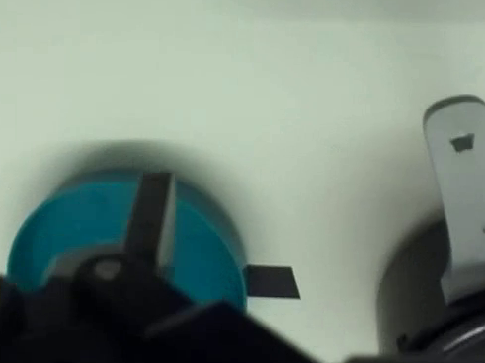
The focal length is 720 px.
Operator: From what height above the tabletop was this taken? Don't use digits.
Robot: three hundred five millimetres
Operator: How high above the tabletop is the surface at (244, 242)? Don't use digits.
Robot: zero millimetres
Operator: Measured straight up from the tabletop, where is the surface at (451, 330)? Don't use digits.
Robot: eighty-six millimetres
